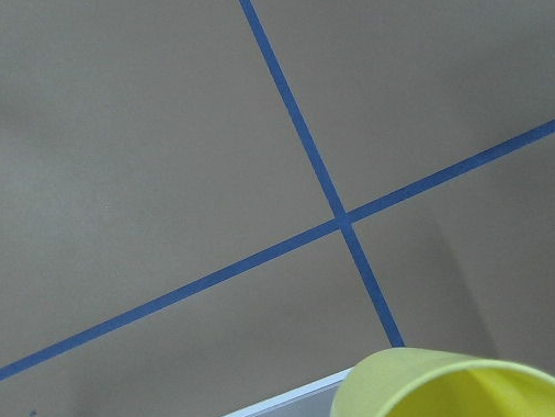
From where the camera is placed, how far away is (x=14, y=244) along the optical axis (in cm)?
49.5

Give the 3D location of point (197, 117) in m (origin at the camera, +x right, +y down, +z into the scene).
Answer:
(-0.072, -0.083, 0.468)

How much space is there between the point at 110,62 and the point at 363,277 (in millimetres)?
318

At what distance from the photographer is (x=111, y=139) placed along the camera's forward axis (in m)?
0.487

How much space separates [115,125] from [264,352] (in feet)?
0.826

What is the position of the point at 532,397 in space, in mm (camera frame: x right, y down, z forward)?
(98, 73, 194)

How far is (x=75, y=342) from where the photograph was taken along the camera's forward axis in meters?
0.463

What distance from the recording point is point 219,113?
464mm

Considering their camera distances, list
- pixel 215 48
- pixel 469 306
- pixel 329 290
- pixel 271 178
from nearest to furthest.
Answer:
pixel 469 306
pixel 329 290
pixel 271 178
pixel 215 48

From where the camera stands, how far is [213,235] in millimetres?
447

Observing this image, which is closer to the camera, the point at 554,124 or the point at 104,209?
the point at 554,124

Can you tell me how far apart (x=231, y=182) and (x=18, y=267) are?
0.721ft

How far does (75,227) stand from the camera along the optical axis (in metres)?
0.482

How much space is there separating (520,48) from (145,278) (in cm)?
37.2

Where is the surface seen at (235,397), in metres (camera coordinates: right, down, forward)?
(-0.034, 0.153, 0.420)

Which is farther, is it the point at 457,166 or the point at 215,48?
the point at 215,48

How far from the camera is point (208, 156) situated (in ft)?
1.508

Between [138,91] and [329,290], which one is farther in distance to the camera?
[138,91]

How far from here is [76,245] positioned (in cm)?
47.8

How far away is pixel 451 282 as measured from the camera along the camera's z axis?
1.285 ft

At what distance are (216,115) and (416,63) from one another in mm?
181

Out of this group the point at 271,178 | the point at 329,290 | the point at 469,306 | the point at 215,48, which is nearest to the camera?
the point at 469,306

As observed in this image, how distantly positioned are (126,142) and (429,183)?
0.277 metres
